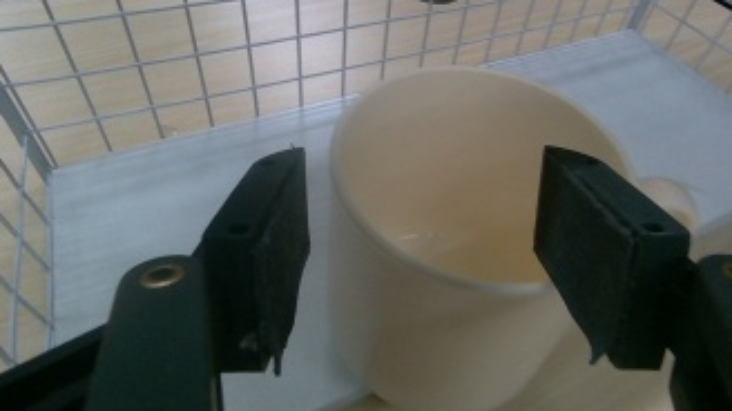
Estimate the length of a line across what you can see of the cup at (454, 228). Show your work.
Actual size: about 11.7 cm
Endpoints: (334, 344), (579, 109)
Size in pixels = sqrt((579 - 334)^2 + (344 - 109)^2) = 339 px
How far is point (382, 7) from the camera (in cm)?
39.0
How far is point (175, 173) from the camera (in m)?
0.234
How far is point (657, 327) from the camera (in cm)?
7.3
